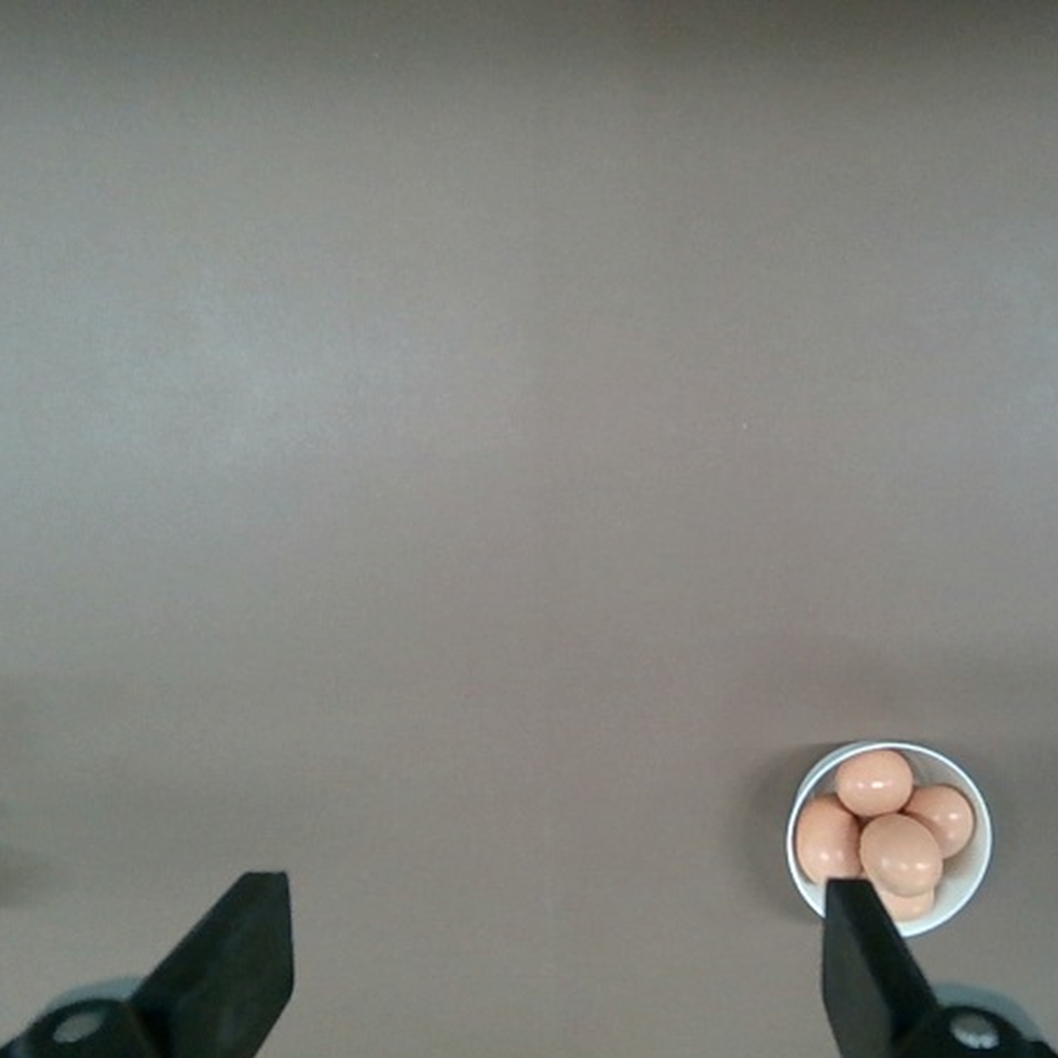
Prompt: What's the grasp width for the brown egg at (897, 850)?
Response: About 4.2 centimetres

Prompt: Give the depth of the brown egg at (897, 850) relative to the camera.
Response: About 50.0 centimetres

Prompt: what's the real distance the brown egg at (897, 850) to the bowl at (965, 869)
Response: About 6.0 centimetres

